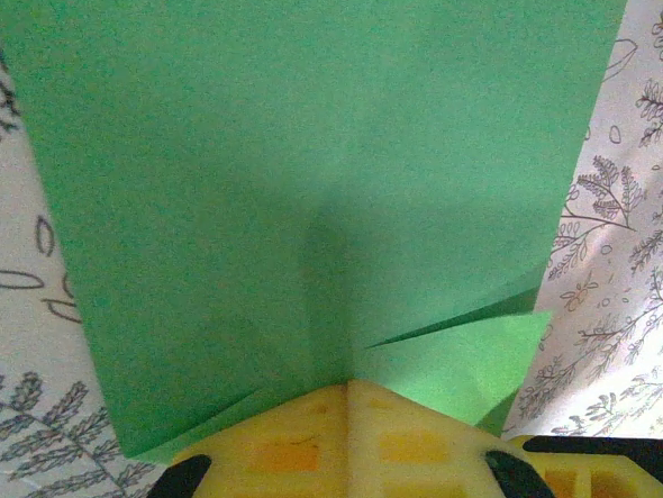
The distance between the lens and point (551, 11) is 8.1 centimeters.
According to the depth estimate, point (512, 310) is 11.3 centimeters from the camera.
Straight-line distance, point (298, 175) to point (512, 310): 7.4 centimeters.
